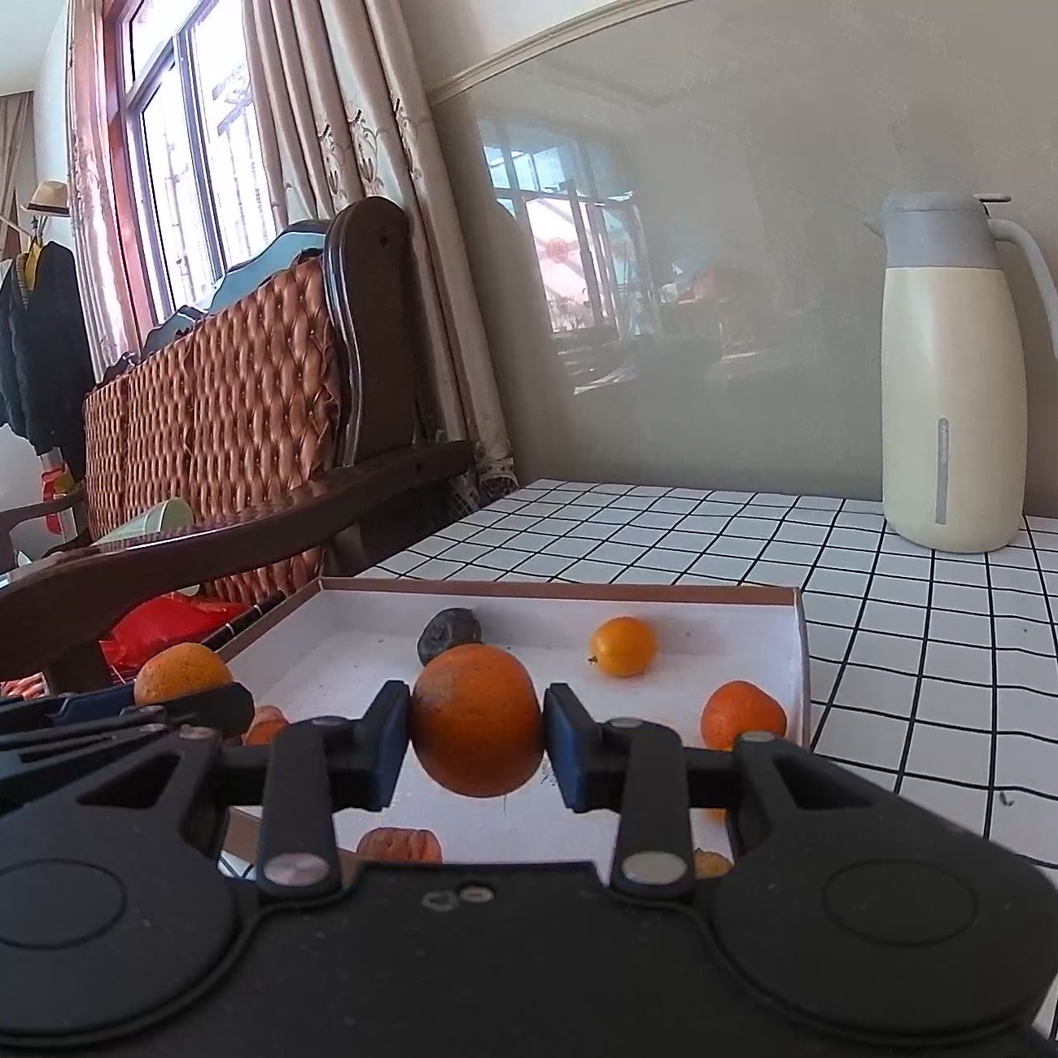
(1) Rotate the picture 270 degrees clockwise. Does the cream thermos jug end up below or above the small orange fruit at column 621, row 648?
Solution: above
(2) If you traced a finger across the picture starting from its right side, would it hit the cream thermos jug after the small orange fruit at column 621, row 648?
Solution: no
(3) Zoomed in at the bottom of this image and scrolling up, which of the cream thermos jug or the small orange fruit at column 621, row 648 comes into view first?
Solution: the small orange fruit
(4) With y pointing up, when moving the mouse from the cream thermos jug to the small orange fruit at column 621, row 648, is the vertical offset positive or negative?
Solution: negative
